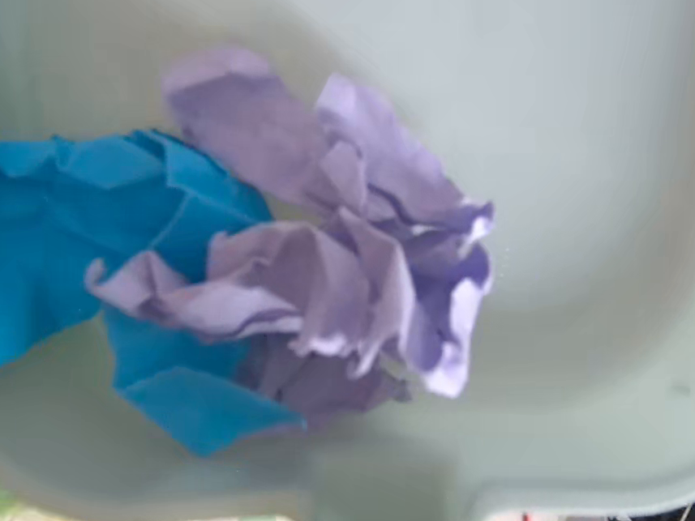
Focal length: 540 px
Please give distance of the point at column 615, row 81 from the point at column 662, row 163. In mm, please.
14 mm
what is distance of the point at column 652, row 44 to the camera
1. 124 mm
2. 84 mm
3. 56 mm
2
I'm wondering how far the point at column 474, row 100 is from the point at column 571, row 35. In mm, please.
19 mm
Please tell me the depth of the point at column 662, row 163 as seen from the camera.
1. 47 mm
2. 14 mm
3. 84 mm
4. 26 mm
3
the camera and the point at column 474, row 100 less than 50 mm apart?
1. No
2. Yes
1
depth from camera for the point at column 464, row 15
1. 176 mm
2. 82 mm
2
